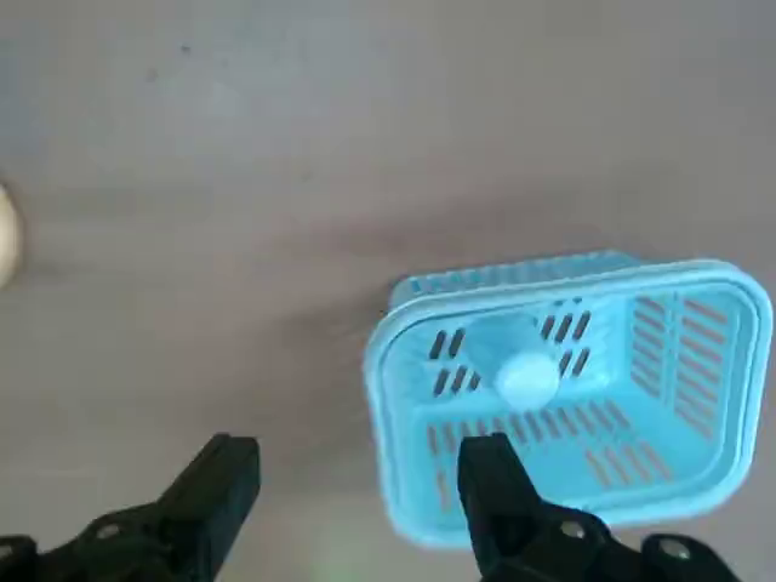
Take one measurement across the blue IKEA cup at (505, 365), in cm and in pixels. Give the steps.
Actual size ≈ 6.3 cm
Opposite edges: (483, 379), (545, 343)
Size in the image = √((545 - 483)² + (379 - 343)²) = 72 px
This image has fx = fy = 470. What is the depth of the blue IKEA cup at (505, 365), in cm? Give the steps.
Distance from the camera = focal length · actual size / size in the image = 470 · 6.3 / 72 = 41.1 cm
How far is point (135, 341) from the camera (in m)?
0.45
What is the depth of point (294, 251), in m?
0.43
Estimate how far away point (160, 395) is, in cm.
47.3
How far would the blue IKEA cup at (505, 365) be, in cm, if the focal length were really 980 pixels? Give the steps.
Distance from the camera = focal length · actual size / size in the image = 980 · 6.3 / 72 = 85.8 cm
